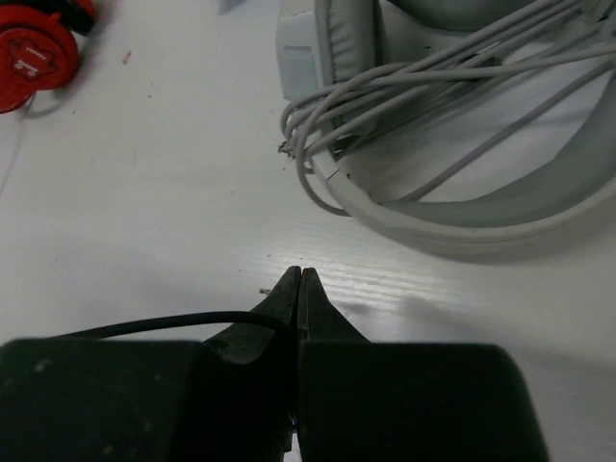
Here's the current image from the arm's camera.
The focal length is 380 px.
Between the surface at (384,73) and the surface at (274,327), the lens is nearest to the surface at (274,327).
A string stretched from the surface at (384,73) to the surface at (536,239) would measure 115 mm.
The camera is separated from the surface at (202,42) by 345 mm.
